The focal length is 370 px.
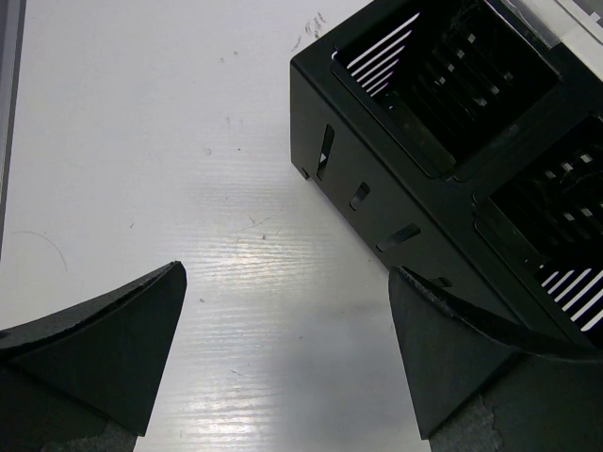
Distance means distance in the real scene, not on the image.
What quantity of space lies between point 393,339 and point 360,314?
0.100 feet

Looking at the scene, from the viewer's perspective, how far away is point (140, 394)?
0.363 ft

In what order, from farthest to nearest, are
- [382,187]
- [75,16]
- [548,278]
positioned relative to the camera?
1. [75,16]
2. [548,278]
3. [382,187]

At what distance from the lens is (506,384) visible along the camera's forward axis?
0.216ft

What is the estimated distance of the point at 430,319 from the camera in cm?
10.4

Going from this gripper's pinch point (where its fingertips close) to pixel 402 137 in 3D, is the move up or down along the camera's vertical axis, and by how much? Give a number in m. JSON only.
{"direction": "up", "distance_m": 0.057}

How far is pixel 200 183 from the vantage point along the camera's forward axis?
289 millimetres

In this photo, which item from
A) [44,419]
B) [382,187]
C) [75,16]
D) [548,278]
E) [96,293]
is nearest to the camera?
[44,419]

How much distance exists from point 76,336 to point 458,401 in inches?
3.44

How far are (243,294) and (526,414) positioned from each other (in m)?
0.230

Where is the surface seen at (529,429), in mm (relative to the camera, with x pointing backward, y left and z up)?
(-62, -39, -34)

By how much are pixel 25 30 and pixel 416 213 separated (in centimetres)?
35.6

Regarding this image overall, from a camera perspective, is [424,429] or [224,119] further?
[224,119]

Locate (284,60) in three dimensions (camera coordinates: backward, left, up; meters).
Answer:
(-0.306, 0.013, 0.140)

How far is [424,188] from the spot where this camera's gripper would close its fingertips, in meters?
0.069

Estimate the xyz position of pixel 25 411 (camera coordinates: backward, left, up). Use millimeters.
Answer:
(-66, 49, -33)

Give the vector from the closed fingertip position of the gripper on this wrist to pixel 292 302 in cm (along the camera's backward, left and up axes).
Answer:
(-12.6, 0.0, -3.8)

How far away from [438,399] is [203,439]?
8.61 inches

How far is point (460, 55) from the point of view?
20.3cm

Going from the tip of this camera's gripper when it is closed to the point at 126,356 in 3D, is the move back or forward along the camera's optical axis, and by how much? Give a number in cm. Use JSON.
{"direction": "back", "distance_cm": 4.7}

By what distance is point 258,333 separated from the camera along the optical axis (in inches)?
10.68

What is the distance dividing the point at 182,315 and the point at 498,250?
0.215 m

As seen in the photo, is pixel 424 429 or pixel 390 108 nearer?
pixel 424 429

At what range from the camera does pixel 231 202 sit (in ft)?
0.940

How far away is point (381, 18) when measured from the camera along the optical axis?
0.171 m

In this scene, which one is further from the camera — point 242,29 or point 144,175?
point 242,29

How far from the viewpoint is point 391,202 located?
0.586 ft
